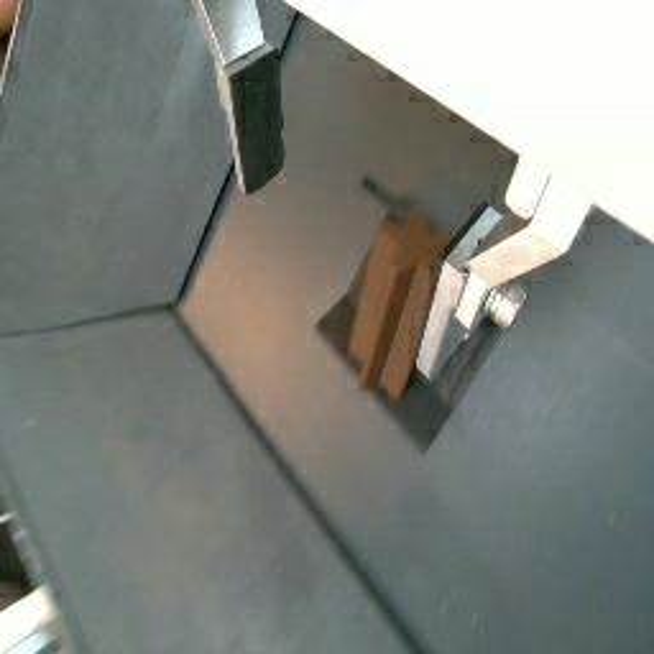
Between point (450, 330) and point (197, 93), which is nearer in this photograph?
point (450, 330)

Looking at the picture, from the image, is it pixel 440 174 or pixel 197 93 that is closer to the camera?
pixel 440 174

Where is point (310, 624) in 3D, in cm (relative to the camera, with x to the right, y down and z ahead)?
(-0.8, 19.5, 34.6)

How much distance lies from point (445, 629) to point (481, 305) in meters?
0.311

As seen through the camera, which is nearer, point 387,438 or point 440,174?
point 440,174

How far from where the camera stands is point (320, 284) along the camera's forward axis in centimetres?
38.5

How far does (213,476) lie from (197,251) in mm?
191

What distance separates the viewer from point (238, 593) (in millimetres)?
353

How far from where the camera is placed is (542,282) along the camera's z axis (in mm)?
297

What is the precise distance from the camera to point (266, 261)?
413mm

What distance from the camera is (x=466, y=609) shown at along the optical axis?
329 mm

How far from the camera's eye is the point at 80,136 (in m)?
0.394

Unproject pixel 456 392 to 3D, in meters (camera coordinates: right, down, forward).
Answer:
(0.110, 0.040, 0.322)

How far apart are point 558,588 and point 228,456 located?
297mm

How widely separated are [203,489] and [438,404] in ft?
0.763

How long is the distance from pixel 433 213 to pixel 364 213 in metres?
0.062

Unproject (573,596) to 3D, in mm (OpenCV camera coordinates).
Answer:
(188, 150, 293)

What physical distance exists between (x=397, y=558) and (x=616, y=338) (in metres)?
0.219

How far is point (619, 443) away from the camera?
0.277 m

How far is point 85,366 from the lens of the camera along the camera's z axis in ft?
1.446

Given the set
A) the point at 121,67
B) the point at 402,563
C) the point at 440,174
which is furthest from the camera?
the point at 121,67

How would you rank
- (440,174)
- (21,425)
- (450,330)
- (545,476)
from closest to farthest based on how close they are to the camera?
(450,330) < (545,476) < (440,174) < (21,425)

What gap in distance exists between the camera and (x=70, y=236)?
426 mm
